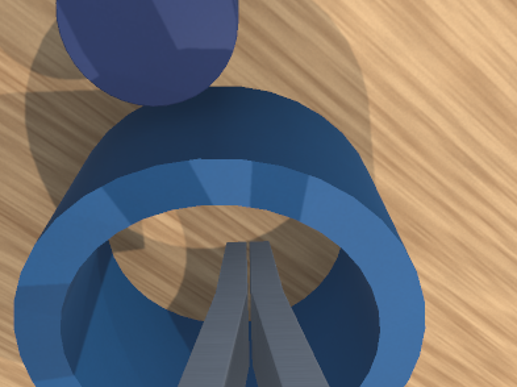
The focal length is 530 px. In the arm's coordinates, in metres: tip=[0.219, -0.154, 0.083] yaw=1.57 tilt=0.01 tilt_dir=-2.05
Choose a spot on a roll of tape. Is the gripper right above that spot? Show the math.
Roll of tape: at (145, 345)
Spot straight below the gripper: (246, 206)
Gap right in the picture ≈ -0.032 m
Gap up in the picture ≈ -0.037 m
Picture right, in the arm's axes = (cos(yaw), sin(yaw)) = (cos(1.57), sin(1.57)) = (0.001, 1.000)
Picture up, in the arm's axes = (-sin(yaw), cos(yaw)) = (-1.000, 0.001)
Move = gap right * picture right + gap up * picture up = -0.032 * (0.001, 1.000) + (-0.037) * (-1.000, 0.001) = (0.037, -0.032) m
New position = tip + move = (0.219, -0.154) + (0.037, -0.032) = (0.256, -0.186) m
Distance to move = sqrt(0.037^2 + (-0.032)^2) = 0.049 m
Lined up (within 0.02 m)? 0.049 >= 0.02, so no
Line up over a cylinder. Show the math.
Cylinder: at (149, 11)
Spot straight below the gripper: (246, 206)
Gap right in the picture ≈ -0.020 m
Gap up in the picture ≈ 0.064 m
Picture right, in the arm's axes = (cos(yaw), sin(yaw)) = (cos(1.57), sin(1.57)) = (0.001, 1.000)
Picture up, in the arm's axes = (-sin(yaw), cos(yaw)) = (-1.000, 0.001)
Move = gap right * picture right + gap up * picture up = -0.020 * (0.001, 1.000) + 0.064 * (-1.000, 0.001) = (-0.064, -0.020) m
New position = tip + move = (0.219, -0.154) + (-0.064, -0.020) = (0.155, -0.174) m
Distance to move = sqrt((-0.064)^2 + (-0.020)^2) = 0.067 m
Lined up already (within 0.02 m)? 0.067 >= 0.02, so no
